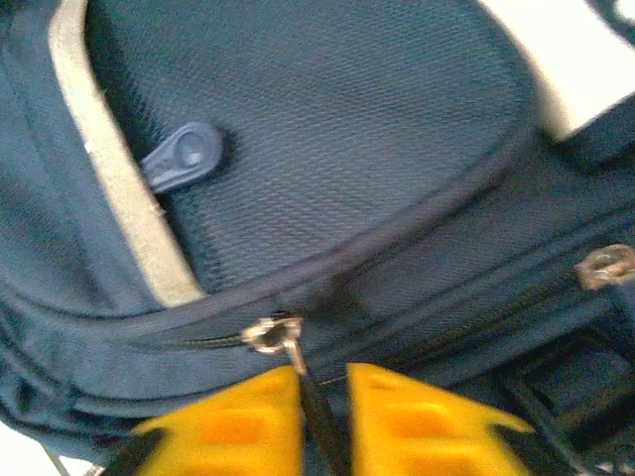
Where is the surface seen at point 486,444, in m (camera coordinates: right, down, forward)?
(0.025, 0.030, 0.058)

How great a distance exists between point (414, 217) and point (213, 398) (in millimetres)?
66

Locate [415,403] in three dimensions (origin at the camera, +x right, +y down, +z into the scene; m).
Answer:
(0.018, 0.029, 0.070)

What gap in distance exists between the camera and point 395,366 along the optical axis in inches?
4.48

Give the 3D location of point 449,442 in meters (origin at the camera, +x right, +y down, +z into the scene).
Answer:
(0.020, 0.030, 0.059)

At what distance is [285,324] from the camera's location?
0.096 metres

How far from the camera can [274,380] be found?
0.082 meters

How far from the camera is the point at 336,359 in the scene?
106 mm

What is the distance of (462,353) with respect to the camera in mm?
115

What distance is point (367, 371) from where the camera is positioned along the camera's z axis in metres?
0.084

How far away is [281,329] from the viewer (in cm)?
9.6

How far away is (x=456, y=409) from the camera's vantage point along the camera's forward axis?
0.068 meters

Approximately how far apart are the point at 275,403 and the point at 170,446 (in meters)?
0.019

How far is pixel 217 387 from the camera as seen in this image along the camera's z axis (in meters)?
0.110
